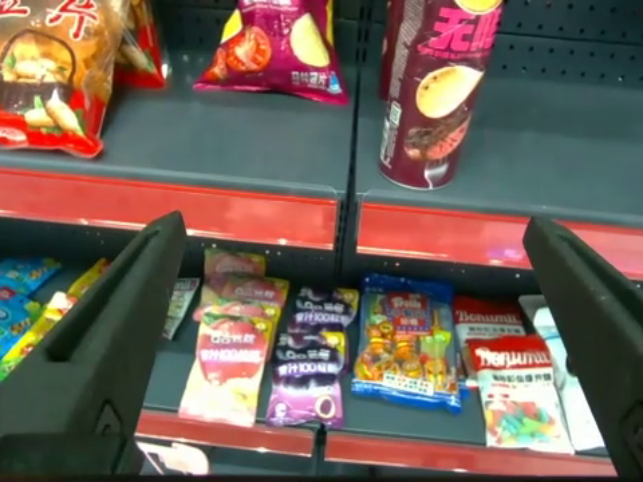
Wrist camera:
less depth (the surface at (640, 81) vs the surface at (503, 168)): the surface at (503, 168)
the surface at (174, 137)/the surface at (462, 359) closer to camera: the surface at (174, 137)
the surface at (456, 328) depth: 72.0 cm
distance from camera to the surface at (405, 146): 33.3 cm
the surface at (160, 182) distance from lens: 34.1 cm
